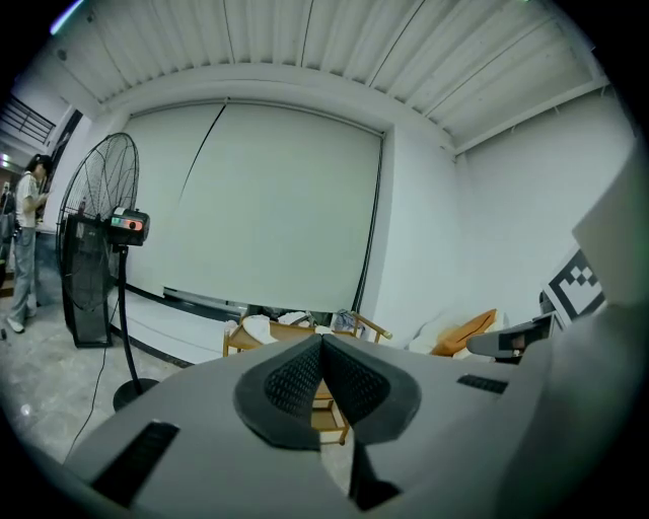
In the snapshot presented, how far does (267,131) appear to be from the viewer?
1107 millimetres

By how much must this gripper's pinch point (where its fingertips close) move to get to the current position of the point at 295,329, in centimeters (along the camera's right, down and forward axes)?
(-14.4, 32.2, 67.8)

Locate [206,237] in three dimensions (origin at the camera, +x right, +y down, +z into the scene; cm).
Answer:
(-89.3, -18.6, 103.0)

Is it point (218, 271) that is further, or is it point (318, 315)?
point (318, 315)

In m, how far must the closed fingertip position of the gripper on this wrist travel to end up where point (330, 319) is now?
1.46

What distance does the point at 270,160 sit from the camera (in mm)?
1127

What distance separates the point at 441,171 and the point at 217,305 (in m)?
2.67

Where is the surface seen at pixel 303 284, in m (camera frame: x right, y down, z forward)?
(-0.136, 0.187, 1.223)

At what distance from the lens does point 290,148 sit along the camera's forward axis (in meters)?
1.16

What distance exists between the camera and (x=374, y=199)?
133.8 centimetres

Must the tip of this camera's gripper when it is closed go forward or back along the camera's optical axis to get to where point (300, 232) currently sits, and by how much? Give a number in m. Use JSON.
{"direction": "forward", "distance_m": 1.090}

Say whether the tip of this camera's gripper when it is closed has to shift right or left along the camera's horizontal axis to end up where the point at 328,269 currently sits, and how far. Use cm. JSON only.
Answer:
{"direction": "right", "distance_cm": 5.5}

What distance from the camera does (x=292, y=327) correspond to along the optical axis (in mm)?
806

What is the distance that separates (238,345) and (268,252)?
753 millimetres

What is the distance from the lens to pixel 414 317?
1.17 metres

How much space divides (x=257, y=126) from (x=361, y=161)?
1.05 m

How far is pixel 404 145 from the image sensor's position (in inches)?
45.25

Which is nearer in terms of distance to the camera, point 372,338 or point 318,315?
point 372,338

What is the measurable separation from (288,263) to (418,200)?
4.093ft

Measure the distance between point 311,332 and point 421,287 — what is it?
1009mm

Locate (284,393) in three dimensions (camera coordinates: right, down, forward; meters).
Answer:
(-0.019, 0.069, 0.064)

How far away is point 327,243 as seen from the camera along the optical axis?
4.111ft

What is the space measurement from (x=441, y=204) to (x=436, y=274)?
0.70 metres

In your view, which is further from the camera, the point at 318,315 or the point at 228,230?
the point at 318,315

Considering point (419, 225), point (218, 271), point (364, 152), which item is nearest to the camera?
point (218, 271)

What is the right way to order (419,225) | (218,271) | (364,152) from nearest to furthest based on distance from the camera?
(218,271), (419,225), (364,152)

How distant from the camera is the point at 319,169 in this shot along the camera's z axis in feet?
4.00
